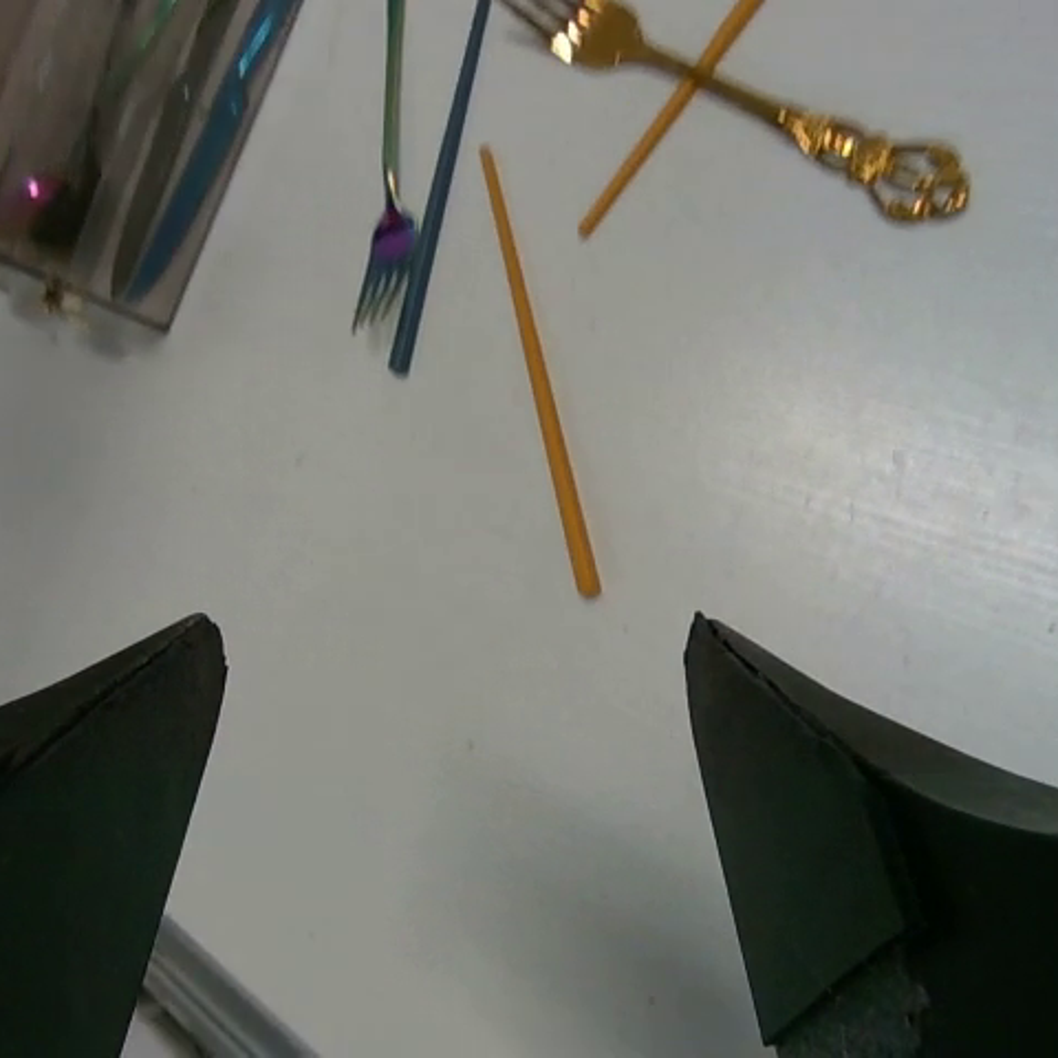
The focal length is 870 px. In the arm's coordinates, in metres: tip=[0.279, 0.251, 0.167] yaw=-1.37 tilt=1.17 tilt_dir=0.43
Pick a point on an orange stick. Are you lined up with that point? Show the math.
Orange stick: at (569, 508)
Going straight down, the gripper lands at: (693, 684)
Offset right in the picture ≈ -0.039 m
Offset up in the picture ≈ 0.062 m
Picture right, in the arm's axes = (cos(yaw), sin(yaw)) = (cos(-1.37), sin(-1.37)) = (0.199, -0.980)
Picture up, in the arm's axes = (-sin(yaw), cos(yaw)) = (0.980, 0.199)
Move = offset right × picture right + offset up × picture up = -0.039 × (0.199, -0.980) + 0.062 × (0.980, 0.199) = (0.053, 0.051) m
Target = tip + move = (0.279, 0.251) + (0.053, 0.051) = (0.332, 0.302) m
Distance to move = √(0.053² + 0.051²) = 0.074 m
Lined up (within 0.02 m)? 0.074 ≥ 0.02, so no
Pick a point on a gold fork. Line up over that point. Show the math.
Gold fork: at (918, 181)
Going straight down, the gripper lands at: (693, 684)
Offset right in the picture ≈ 0.081 m
Offset up in the picture ≈ 0.153 m
Picture right, in the arm's axes = (cos(yaw), sin(yaw)) = (cos(-1.37), sin(-1.37)) = (0.199, -0.980)
Picture up, in the arm's axes = (-sin(yaw), cos(yaw)) = (0.980, 0.199)
Move = offset right × picture right + offset up × picture up = 0.081 × (0.199, -0.980) + 0.153 × (0.980, 0.199) = (0.166, -0.049) m
Target = tip + move = (0.279, 0.251) + (0.166, -0.049) = (0.445, 0.202) m
Distance to move = √(0.166² + (-0.049)²) = 0.173 m
Already lined up (within 0.02 m)? 0.173 ≥ 0.02, so no
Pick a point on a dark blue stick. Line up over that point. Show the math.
Dark blue stick: at (408, 325)
Going straight down, the gripper lands at: (693, 684)
Offset right in the picture ≈ -0.107 m
Offset up in the picture ≈ 0.146 m
Picture right, in the arm's axes = (cos(yaw), sin(yaw)) = (cos(-1.37), sin(-1.37)) = (0.199, -0.980)
Picture up, in the arm's axes = (-sin(yaw), cos(yaw)) = (0.980, 0.199)
Move = offset right × picture right + offset up × picture up = -0.107 × (0.199, -0.980) + 0.146 × (0.980, 0.199) = (0.122, 0.134) m
Target = tip + move = (0.279, 0.251) + (0.122, 0.134) = (0.401, 0.385) m
Distance to move = √(0.122² + 0.134²) = 0.181 m
Already lined up (within 0.02 m)? 0.181 ≥ 0.02, so no
